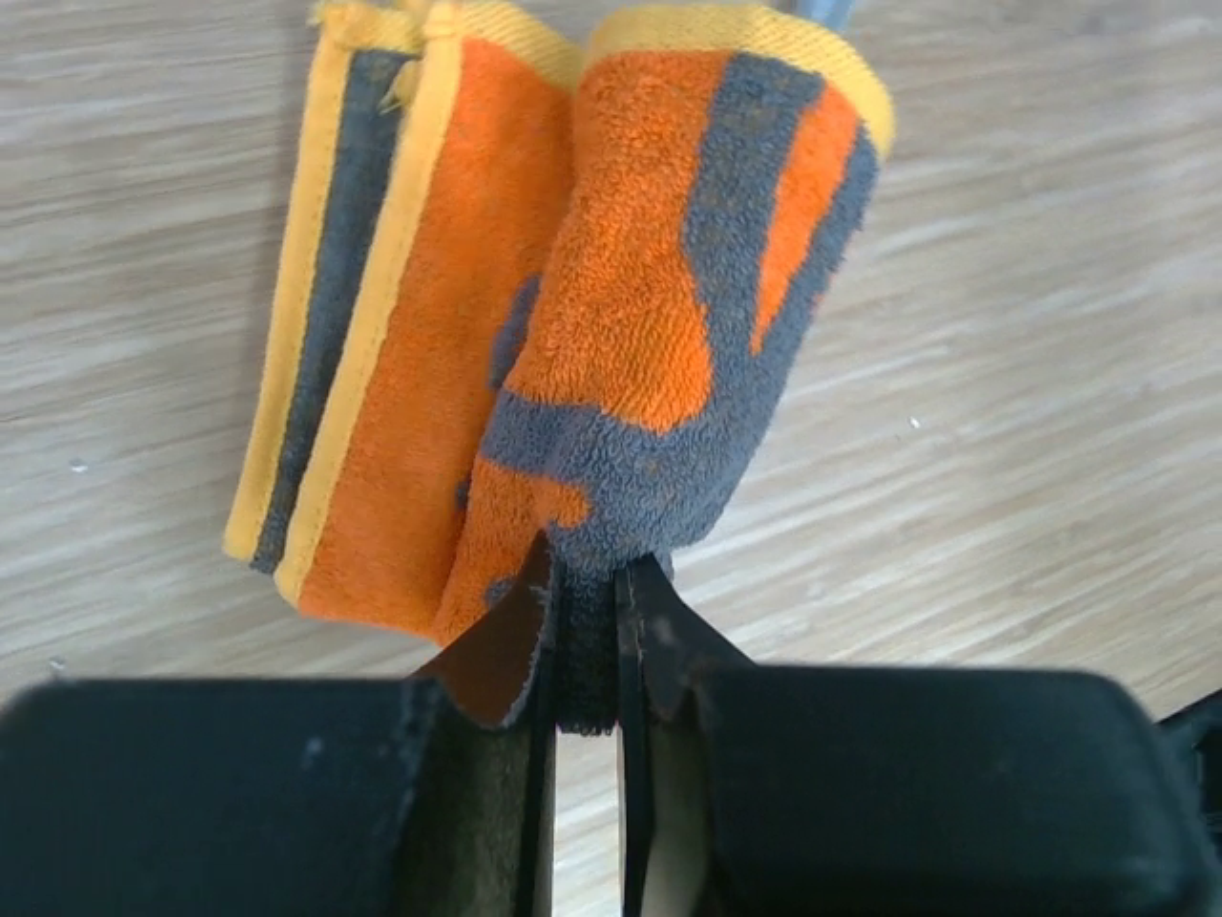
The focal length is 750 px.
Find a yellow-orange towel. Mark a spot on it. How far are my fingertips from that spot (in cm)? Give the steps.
Where the fingertips would meet: at (595, 554), depth ≈ 14.9 cm
Yellow-orange towel: at (732, 125), depth ≈ 12.4 cm
Forward = object depth - fingertip depth = 12.4 - 14.9 = -2.5 cm
Right of the fingertips ≈ 2.3 cm
Down from the fingertips ≈ -7.4 cm
Total distance = sqrt(forward^2 + right^2 + down^2) = sqrt((-2.5)^2 + 2.3^2 + (-7.4)^2) = 8.1 cm
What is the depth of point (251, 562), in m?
0.158
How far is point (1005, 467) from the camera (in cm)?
23.3
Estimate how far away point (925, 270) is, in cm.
20.9
